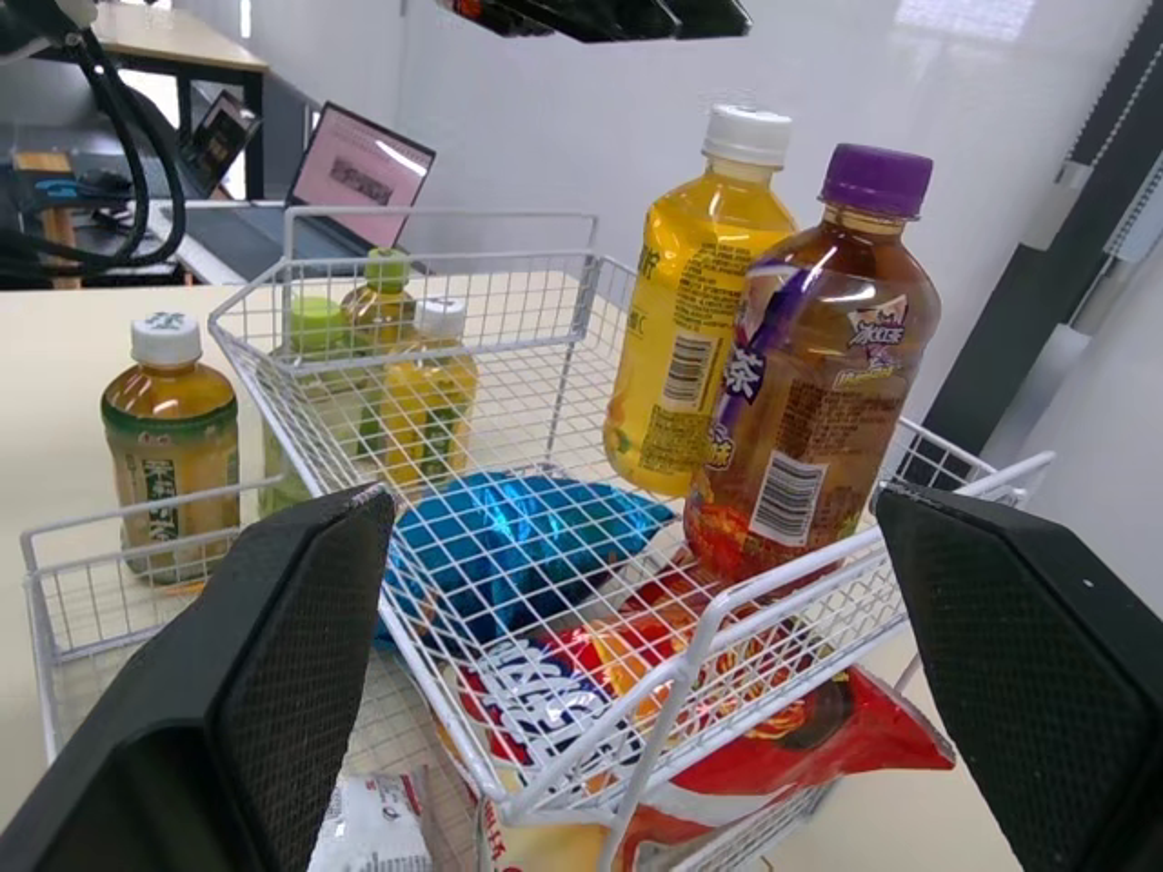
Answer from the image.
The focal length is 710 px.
Prompt: With only rightward moves allowed in the camera's view, which of the laptop or the yellow bottle at (716, 222) should be moved to close the gap between them?
Response: The laptop.

Prompt: Dragging a cursor across the photo from the right edge to the left edge, which would it pass first, the laptop or the white cap at (740, 135)?
Response: The white cap.

Prompt: If a flash went off at the camera, which object would its light reach last, the laptop or the yellow bottle at (716, 222)?
Response: The laptop.

Prompt: Towing the yellow bottle at (716, 222) and the laptop away from the lens together, is the yellow bottle at (716, 222) the trailing one?
Response: Yes.

